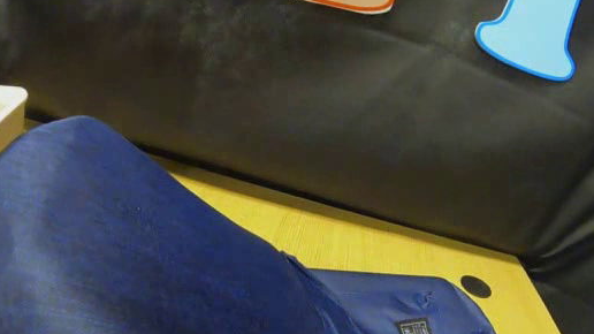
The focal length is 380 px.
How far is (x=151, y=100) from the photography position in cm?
51.1

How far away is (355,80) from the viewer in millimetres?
467

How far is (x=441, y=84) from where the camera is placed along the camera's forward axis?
1.488 feet

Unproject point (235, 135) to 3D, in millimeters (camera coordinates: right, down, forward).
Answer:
(-89, -53, 526)

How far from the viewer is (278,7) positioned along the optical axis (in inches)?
16.84

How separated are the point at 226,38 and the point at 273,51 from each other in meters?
0.07

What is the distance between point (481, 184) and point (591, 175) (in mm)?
212

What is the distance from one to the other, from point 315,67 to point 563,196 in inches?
18.41

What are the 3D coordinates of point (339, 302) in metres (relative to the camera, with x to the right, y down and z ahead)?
(0.032, 0.124, 0.279)

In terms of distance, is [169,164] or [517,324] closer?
[517,324]

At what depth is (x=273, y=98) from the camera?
492 mm

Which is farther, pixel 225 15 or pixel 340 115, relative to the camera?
pixel 340 115

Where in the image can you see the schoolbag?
[136,302]

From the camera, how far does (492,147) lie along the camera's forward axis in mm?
485

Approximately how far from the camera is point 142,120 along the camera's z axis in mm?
528

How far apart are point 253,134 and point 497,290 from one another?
449 millimetres

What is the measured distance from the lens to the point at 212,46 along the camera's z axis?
46.2cm
